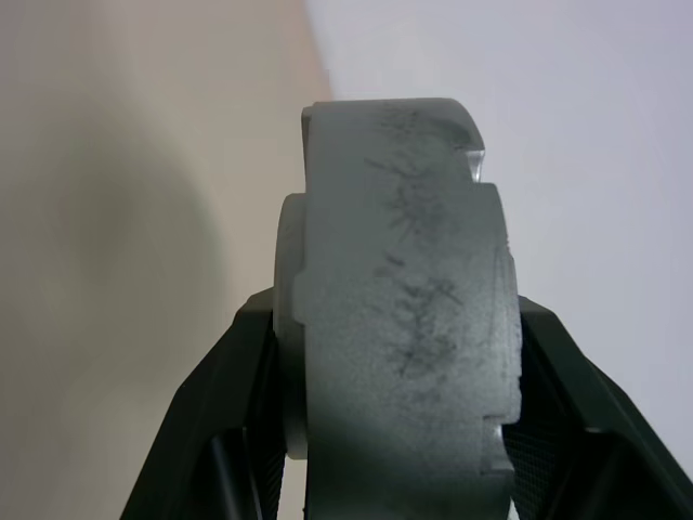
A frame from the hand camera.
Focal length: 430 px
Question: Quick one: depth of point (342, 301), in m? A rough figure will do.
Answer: Approximately 0.06m.

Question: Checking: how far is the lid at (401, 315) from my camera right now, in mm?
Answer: Maybe 60mm.

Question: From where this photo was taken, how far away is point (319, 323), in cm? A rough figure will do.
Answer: Estimated at 6cm.

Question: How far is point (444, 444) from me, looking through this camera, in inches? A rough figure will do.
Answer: About 2in from the camera.

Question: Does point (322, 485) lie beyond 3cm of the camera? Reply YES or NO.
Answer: YES.

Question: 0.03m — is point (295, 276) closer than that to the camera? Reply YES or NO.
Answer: NO.

